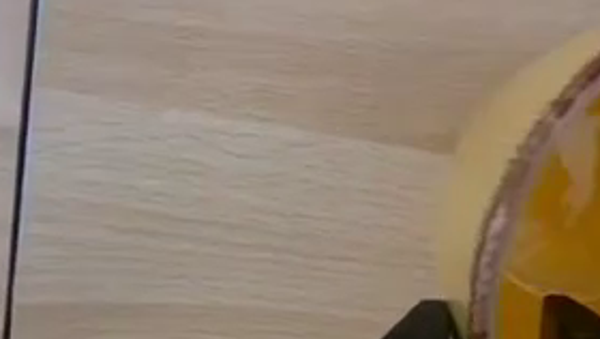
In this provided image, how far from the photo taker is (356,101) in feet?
0.554

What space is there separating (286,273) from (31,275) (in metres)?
0.060

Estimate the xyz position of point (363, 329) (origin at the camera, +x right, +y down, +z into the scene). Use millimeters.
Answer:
(17, 41, 176)

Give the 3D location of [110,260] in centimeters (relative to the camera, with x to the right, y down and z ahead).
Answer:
(-4.5, 2.2, 17.6)

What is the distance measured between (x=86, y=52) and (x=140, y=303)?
2.38 inches

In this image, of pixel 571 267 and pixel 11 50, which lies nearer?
pixel 571 267

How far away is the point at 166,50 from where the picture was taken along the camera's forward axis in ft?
0.556

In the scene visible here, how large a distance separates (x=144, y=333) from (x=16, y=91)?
0.089m

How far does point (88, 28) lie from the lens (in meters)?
0.171

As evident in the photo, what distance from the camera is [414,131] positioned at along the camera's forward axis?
0.555 feet

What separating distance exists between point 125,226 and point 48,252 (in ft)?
0.063

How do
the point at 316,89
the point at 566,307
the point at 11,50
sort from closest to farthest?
the point at 566,307
the point at 316,89
the point at 11,50

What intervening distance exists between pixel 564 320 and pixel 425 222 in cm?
8.4

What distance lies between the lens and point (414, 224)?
0.566ft

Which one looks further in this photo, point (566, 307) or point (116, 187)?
point (116, 187)

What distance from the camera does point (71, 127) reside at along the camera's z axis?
173 mm

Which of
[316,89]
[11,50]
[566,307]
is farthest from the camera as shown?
[11,50]

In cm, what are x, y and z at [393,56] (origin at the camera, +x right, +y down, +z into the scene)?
(2.3, -2.7, 16.7)

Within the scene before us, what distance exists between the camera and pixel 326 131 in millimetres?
170

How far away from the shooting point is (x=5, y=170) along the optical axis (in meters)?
0.225

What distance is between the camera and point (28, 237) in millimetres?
177

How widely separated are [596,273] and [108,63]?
0.428 ft
